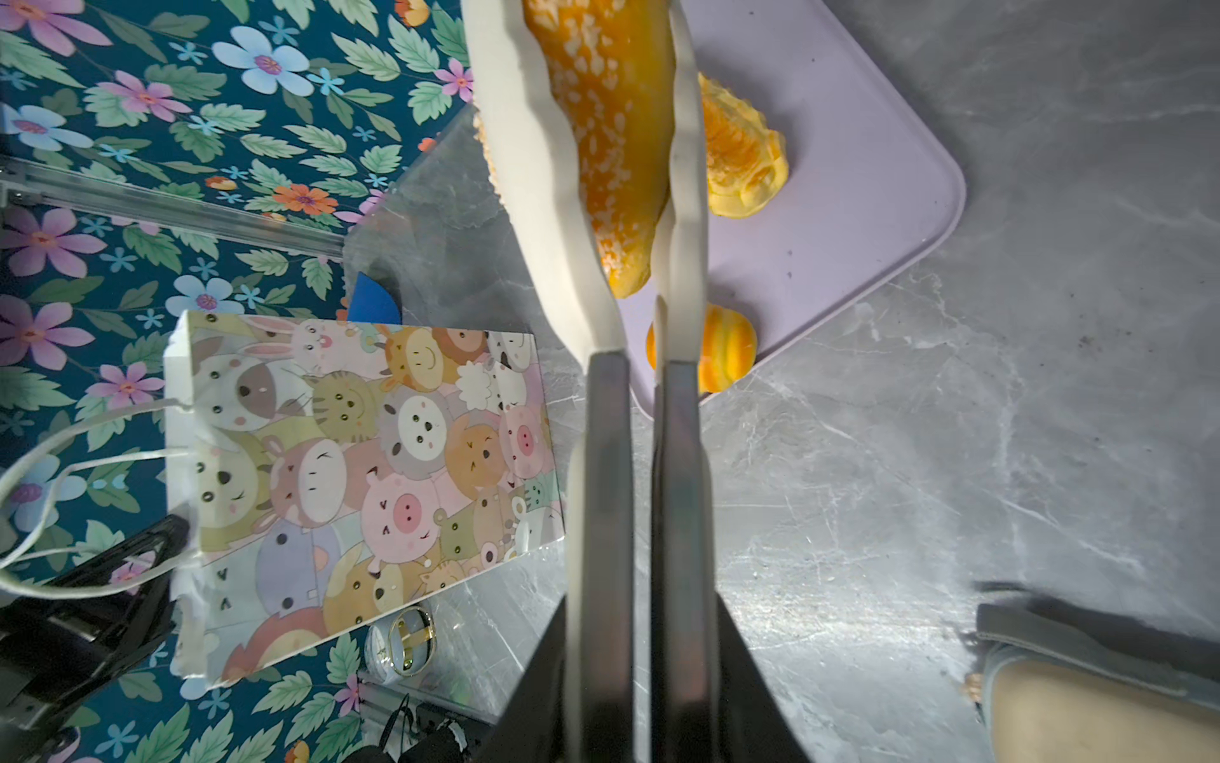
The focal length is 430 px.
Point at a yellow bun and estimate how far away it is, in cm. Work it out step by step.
Position in the image: (731, 340)
Edges: (722, 390), (735, 311)
Apparent size = √((735 − 722)² + (390 − 311)²) = 80 px
True size ≈ 5.4 cm
Distance = focal length × true size / apparent size = 430 × 5.4 / 80 = 29.0 cm
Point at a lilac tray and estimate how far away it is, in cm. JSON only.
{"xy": [870, 202], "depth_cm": 28.2}
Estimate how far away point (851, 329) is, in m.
0.291
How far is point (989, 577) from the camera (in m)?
0.246
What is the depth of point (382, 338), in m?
0.347
